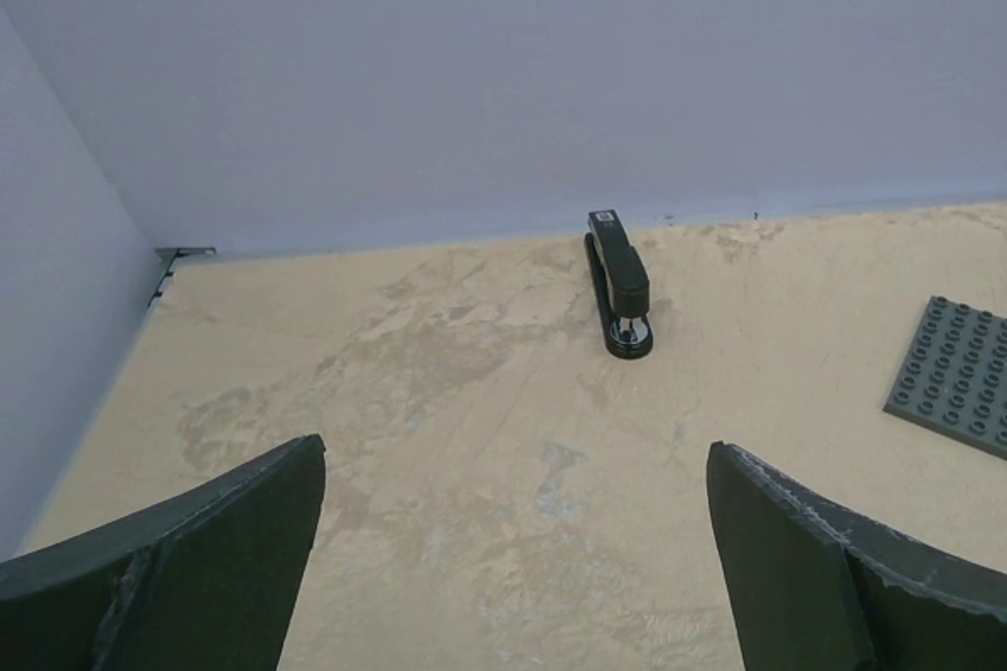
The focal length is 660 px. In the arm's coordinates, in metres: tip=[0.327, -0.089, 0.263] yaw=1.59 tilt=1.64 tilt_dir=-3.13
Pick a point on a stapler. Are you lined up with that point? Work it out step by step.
Stapler: pixel (619, 280)
Spot straight below the gripper: below the image
Error right in the image: about 0.049 m
Error up in the image: about 0.286 m
Image right, in the arm's axes = (cos(yaw), sin(yaw)) = (cos(1.59), sin(1.59)) = (-0.019, 1.000)
Image up, in the arm's axes = (-sin(yaw), cos(yaw)) = (-1.000, -0.019)
Move = error right * image right + error up * image up = 0.049 * (-0.019, 1.000) + 0.286 * (-1.000, -0.019) = (-0.287, 0.044) m
Goal = tip + move = (0.327, -0.089) + (-0.287, 0.044) = (0.040, -0.045) m
Distance to move = sqrt((-0.287)^2 + 0.044^2) = 0.290 m
Lined up (within 0.02 m)? 0.290 >= 0.02, so no
